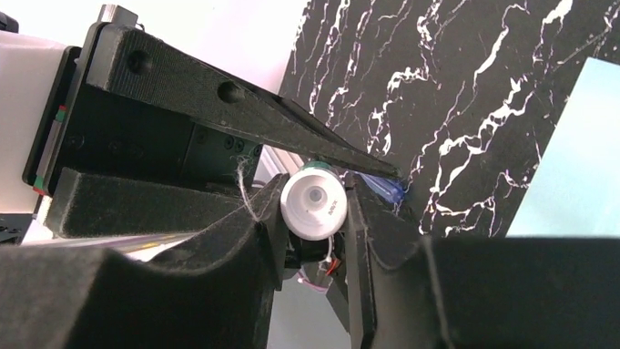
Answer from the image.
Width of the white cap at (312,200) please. ~2.0 cm
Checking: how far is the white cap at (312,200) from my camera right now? ~11.9 cm
